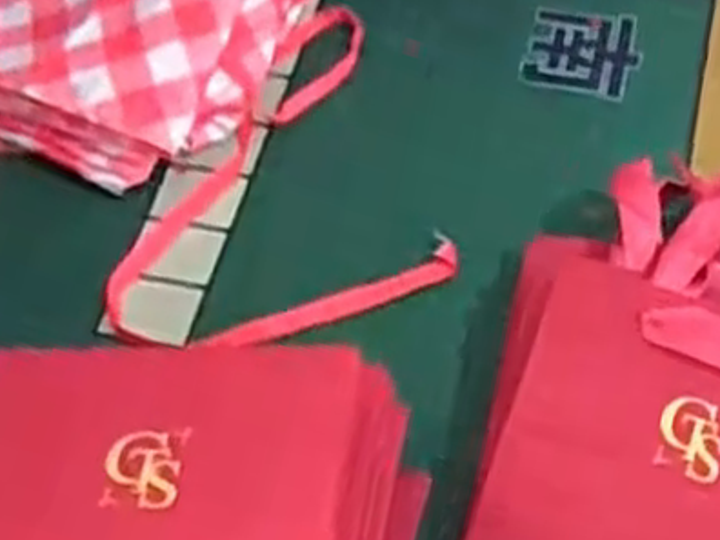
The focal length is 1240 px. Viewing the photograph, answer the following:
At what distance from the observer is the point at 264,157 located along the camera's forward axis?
60.4 centimetres

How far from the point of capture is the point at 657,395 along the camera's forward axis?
465mm

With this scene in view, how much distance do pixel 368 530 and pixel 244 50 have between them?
255 millimetres

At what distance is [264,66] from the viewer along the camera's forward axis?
60.7 cm

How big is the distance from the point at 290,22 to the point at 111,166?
0.374 ft

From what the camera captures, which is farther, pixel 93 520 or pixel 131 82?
pixel 131 82

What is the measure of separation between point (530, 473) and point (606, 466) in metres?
0.029

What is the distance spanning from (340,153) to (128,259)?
0.109 metres

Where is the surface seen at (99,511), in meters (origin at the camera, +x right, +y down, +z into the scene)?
(-0.084, 0.081, 0.442)

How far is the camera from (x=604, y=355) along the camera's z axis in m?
0.469

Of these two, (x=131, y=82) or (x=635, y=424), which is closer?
(x=635, y=424)

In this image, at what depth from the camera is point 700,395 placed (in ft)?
1.513

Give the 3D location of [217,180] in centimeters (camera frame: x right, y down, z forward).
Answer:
(-6.3, -4.1, 59.5)

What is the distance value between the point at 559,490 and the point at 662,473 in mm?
40

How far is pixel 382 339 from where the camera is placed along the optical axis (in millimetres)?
541

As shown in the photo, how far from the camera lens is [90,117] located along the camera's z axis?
0.581 meters

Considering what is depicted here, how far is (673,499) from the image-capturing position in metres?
0.457

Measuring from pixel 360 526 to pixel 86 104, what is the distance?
245mm

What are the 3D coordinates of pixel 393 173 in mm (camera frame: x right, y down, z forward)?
(17, -46, 607)

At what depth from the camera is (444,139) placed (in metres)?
0.612
